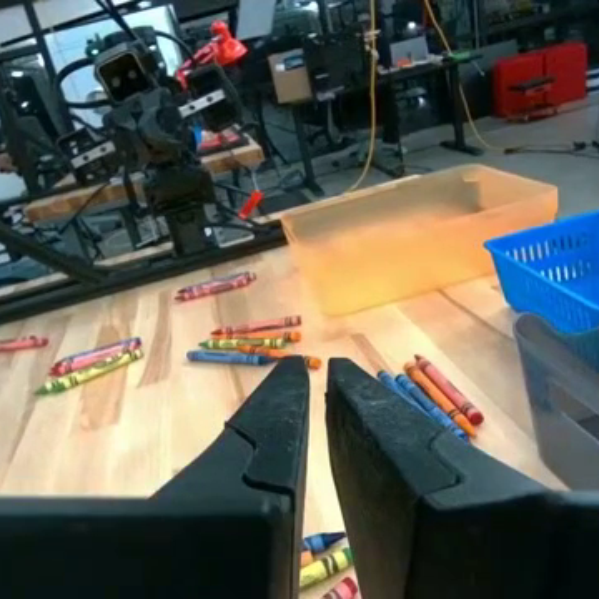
<question>If the image were rotated 90 degrees clockwise, would the blue crayon at pixel column 198, row 356 be below or above the orange wax crayon at pixel column 413, row 371?
A. below
B. above</question>
<answer>B</answer>
<question>Which direction, right or left, must x grow across the image so that the blue crayon at pixel column 198, row 356 gets a smaller x than the red crayon at pixel column 471, row 413?
A. right
B. left</question>
<answer>A</answer>
<question>First claim: the red crayon at pixel column 471, row 413 is closer to the camera than the blue crayon at pixel column 198, row 356. Second claim: the blue crayon at pixel column 198, row 356 is closer to the camera than the red crayon at pixel column 471, row 413. Which should be rejected, the first claim or the second claim?
A. the first claim
B. the second claim</question>
<answer>B</answer>
<question>If this were one lens of a stereo pair, which would show the larger disparity between left and right images: the red crayon at pixel column 471, row 413 or the blue crayon at pixel column 198, row 356?
A. the blue crayon
B. the red crayon</question>
<answer>B</answer>
